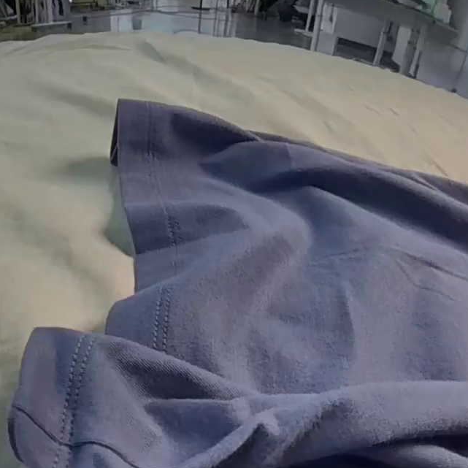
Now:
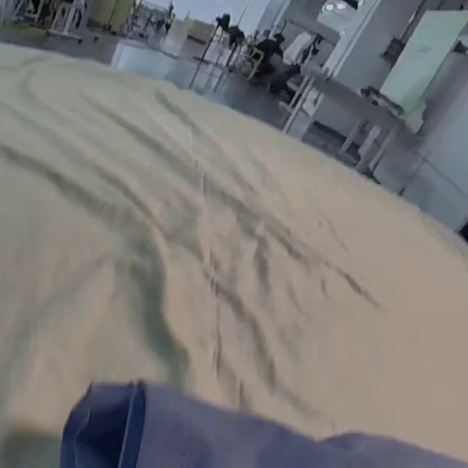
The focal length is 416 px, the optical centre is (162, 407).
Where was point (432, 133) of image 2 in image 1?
[465, 22]
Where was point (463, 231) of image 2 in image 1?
out of view
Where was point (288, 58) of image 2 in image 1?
out of view
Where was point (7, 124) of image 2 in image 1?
out of view
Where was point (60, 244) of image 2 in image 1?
out of view
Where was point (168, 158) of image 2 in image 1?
hidden
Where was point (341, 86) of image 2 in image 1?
out of view
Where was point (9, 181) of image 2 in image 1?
out of view
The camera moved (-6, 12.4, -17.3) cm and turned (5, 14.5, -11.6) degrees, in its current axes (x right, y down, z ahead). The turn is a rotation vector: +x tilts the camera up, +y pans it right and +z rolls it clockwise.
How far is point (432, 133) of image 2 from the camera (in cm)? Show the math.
In image 1: (465, 22)
Lens distortion: too large to triangulate
Estimated depth ~ 263.5 cm
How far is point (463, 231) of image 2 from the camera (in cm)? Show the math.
In image 1: out of view, so can't triangulate
Estimated depth ~ 225.6 cm
